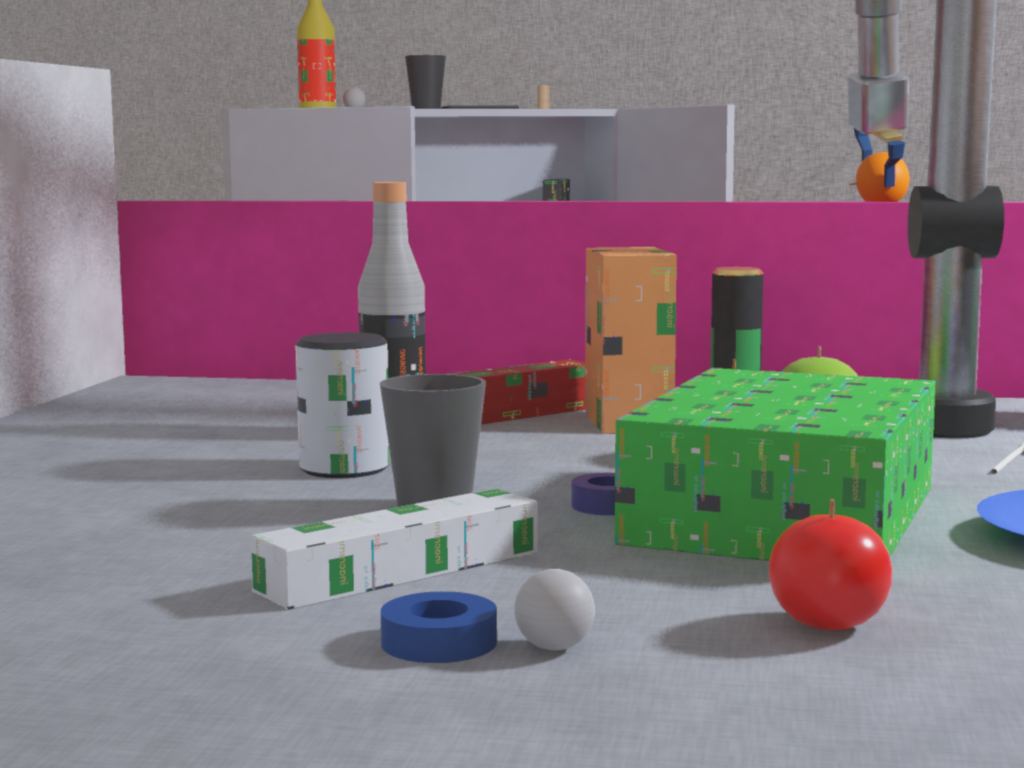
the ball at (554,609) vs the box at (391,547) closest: ball
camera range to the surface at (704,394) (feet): 3.5
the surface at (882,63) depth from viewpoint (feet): 5.4
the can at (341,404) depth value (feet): 3.8
